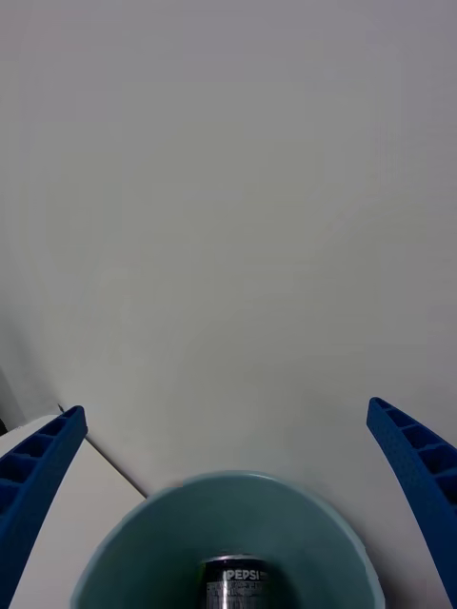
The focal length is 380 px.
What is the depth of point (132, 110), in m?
0.268
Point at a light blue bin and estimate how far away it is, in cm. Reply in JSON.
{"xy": [159, 553], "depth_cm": 26.5}
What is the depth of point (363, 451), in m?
0.221
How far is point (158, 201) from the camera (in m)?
0.283
